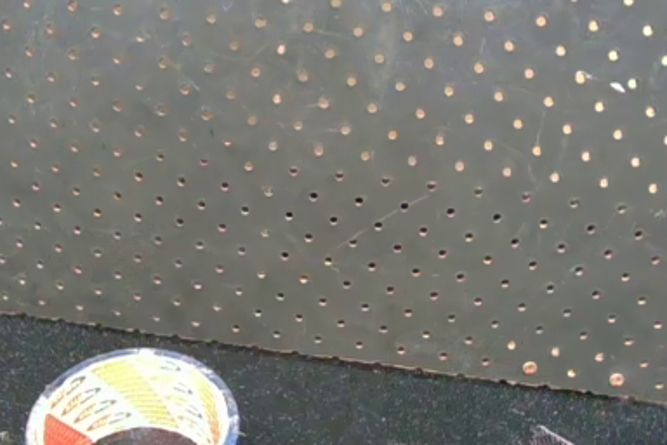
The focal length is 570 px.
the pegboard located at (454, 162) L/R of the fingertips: right
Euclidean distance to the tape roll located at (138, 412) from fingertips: 220 millimeters
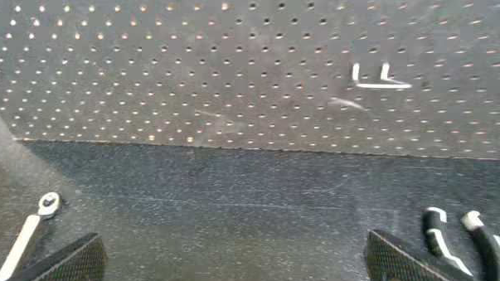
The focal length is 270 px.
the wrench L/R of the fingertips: left
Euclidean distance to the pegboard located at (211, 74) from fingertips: 230 millimeters
